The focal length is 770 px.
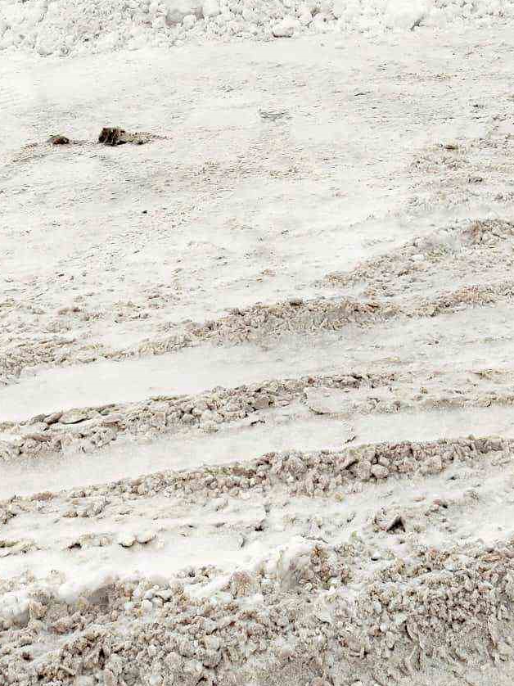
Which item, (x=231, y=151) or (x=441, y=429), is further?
(x=231, y=151)

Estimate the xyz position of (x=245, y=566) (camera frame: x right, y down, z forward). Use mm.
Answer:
(-36, 733, 2610)

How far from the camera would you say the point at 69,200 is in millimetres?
5926

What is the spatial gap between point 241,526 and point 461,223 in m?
2.95

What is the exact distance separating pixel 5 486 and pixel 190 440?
2.46ft

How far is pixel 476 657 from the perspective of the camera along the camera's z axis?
2.32 meters

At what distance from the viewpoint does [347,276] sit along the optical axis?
448 centimetres

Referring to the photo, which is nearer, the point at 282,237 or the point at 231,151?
the point at 282,237

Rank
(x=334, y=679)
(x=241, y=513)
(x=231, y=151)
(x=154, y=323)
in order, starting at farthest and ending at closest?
(x=231, y=151)
(x=154, y=323)
(x=241, y=513)
(x=334, y=679)

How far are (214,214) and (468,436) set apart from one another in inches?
114

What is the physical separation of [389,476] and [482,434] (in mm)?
477

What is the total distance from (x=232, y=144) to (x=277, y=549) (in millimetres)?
5034

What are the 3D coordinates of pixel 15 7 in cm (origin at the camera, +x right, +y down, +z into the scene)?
(-395, -549, 1228)

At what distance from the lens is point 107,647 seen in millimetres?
2374

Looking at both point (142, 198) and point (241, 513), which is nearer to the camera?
point (241, 513)

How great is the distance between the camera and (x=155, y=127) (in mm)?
7714

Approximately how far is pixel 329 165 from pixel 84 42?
680 centimetres

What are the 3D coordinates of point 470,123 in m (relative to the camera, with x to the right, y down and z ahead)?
(2.01, -2.08, 7.01)

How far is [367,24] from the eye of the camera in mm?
10903

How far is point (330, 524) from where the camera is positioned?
2.80 meters

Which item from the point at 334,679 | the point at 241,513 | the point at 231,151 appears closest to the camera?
the point at 334,679

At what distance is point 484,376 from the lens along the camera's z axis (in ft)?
11.7

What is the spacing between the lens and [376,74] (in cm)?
885
